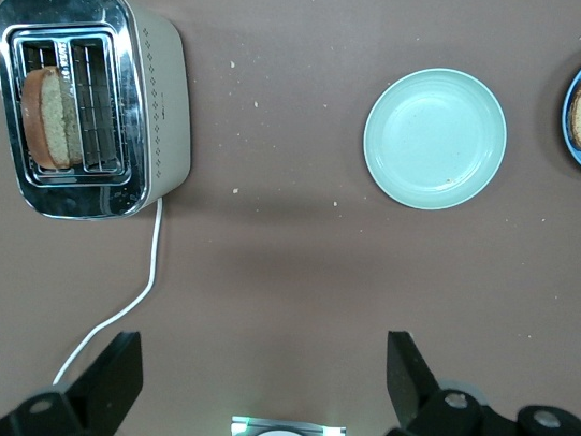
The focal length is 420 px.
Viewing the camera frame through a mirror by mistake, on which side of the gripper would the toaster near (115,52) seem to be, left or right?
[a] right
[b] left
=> [a]
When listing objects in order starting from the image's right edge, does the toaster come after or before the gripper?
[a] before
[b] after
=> [b]
